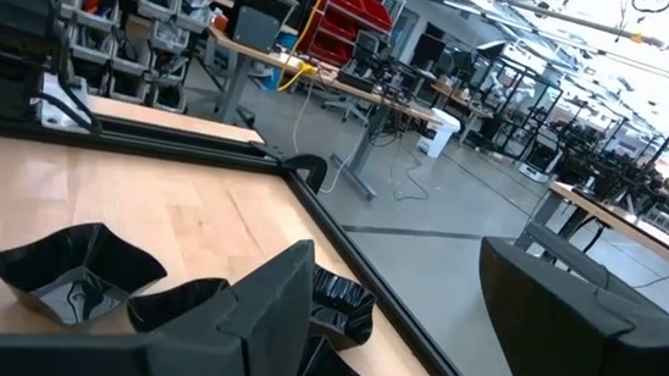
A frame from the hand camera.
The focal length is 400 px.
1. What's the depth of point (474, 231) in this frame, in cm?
333.6 cm
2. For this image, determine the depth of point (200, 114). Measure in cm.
283.5 cm
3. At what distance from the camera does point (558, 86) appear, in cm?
465.0 cm
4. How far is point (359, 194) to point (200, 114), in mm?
1284 mm
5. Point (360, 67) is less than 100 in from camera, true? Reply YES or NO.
NO
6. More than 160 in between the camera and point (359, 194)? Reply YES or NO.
NO
